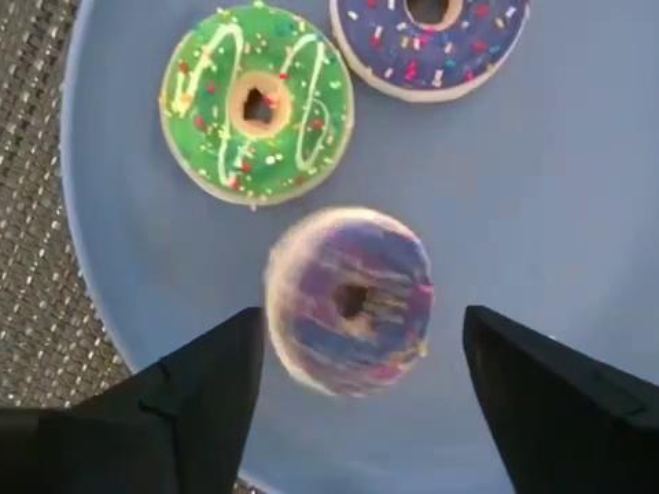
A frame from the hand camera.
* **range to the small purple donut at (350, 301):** 11.8 centimeters.
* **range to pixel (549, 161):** 12.7 centimeters.
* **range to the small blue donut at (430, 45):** 11.0 centimeters.
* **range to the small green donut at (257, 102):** 11.2 centimeters.
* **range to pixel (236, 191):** 11.6 centimeters.
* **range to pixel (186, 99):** 10.9 centimeters.
